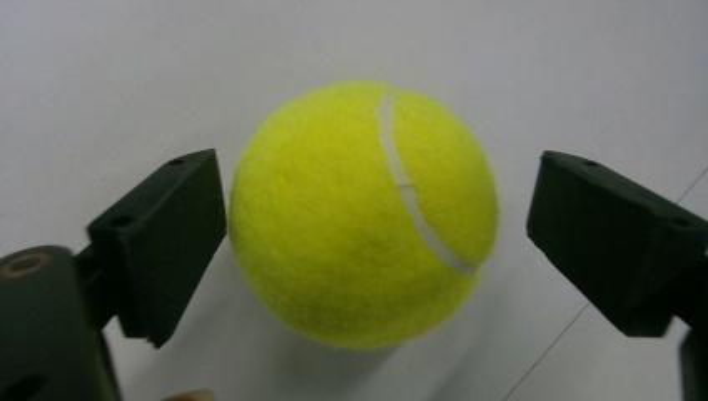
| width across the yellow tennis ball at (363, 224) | 5.5 centimetres. |
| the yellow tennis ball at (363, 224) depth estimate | 6.5 centimetres. |
